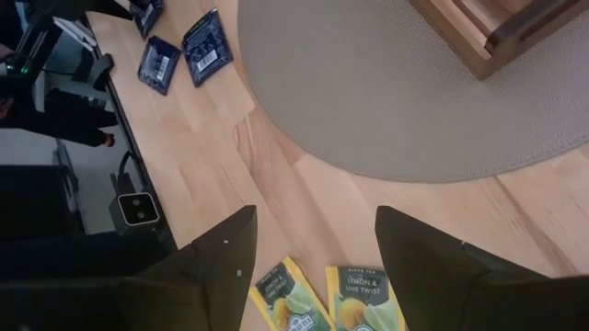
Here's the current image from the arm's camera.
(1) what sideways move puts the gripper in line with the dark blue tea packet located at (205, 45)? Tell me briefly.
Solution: Looks like 0.115 m to the left.
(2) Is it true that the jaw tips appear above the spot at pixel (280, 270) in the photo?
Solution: Yes.
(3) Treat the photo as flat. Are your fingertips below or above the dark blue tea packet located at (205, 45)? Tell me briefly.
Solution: In the photo, the fingertips are below the dark blue tea packet located at (205, 45).
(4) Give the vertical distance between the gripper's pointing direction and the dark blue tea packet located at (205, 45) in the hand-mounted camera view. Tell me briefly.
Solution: 0.068 m up in the wrist view.
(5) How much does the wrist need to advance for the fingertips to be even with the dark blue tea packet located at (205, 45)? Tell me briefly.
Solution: Approximately 0.291 m.
